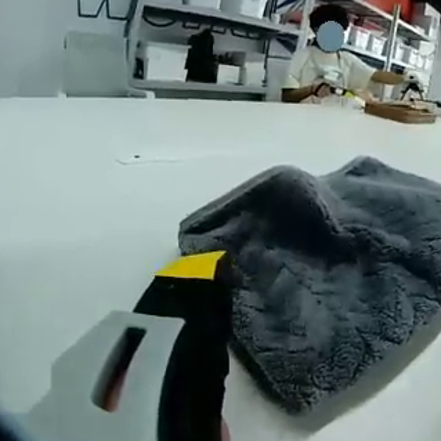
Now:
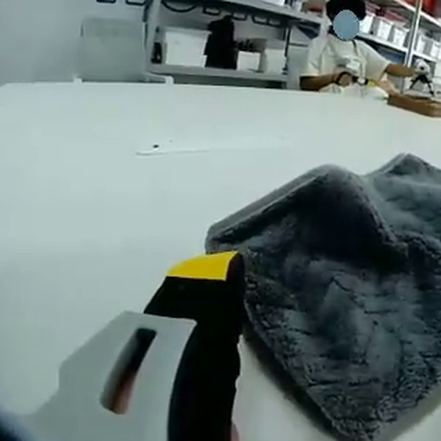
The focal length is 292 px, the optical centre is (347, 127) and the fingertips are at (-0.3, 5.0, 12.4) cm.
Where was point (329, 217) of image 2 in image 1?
[282, 211]
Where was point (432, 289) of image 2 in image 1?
[375, 275]
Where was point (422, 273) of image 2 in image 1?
[368, 260]
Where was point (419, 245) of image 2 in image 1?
[366, 236]
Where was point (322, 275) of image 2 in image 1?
[275, 262]
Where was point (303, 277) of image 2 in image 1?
[258, 263]
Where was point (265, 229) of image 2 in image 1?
[226, 221]
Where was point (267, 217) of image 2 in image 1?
[228, 211]
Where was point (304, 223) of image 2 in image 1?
[261, 216]
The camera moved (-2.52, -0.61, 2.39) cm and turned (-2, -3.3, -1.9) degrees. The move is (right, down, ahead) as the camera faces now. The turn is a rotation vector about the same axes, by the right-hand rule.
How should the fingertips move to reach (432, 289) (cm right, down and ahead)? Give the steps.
In image 1: (375, 275)
Lens distortion: too large to triangulate
Estimated depth ≈ 15.0 cm
Right of the camera ≈ 5.0 cm
Down from the camera ≈ 9.7 cm
From the fingertips = (right, down, depth) − fingertips = (5.0, 9.7, 15.0) − (-0.3, 5.0, 12.4) = (5.3, 4.7, 2.6) cm
Between the fingers? no
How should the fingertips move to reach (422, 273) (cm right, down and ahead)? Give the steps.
In image 1: (368, 260)
Lens distortion: too large to triangulate
Estimated depth ≈ 16.4 cm
Right of the camera ≈ 4.7 cm
Down from the camera ≈ 9.2 cm
From the fingertips = (right, down, depth) − fingertips = (4.7, 9.2, 16.4) − (-0.3, 5.0, 12.4) = (5.0, 4.2, 4.0) cm
Between the fingers? no
